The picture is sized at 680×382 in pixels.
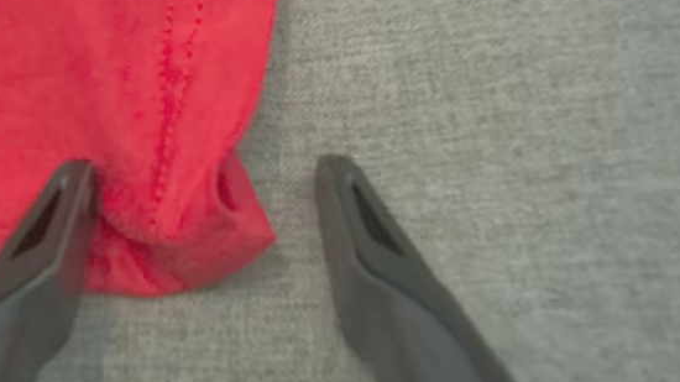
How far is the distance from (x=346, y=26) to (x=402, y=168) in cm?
2.8

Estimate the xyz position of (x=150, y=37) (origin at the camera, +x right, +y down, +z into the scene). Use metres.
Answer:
(-0.034, -0.028, 0.106)

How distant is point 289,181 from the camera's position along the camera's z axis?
0.101m

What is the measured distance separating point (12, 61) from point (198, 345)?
0.211ft

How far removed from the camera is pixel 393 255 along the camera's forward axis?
0.281 feet

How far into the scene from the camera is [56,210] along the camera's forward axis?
0.082 metres

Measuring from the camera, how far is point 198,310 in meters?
0.094

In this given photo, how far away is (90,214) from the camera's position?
0.090 meters

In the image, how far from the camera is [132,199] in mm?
97

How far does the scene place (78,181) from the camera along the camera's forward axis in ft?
0.290

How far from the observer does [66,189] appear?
0.284ft

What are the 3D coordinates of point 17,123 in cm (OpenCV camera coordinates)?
(-5.9, -1.2, 10.3)

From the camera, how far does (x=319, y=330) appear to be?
0.305 ft

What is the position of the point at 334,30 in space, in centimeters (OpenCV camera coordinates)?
(-0.1, -2.9, 11.0)
